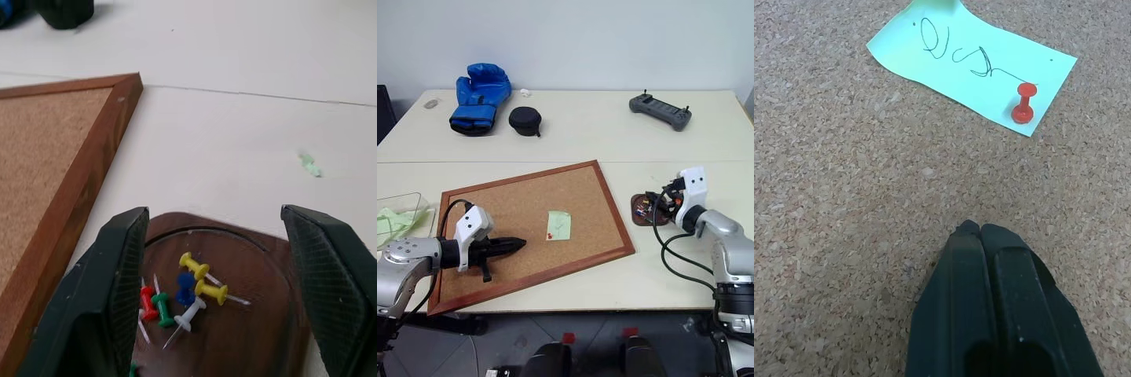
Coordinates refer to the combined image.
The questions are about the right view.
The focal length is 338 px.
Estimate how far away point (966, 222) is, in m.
0.107
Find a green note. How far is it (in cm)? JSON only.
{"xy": [969, 56], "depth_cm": 14.2}
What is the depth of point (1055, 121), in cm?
13.0
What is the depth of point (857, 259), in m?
0.100
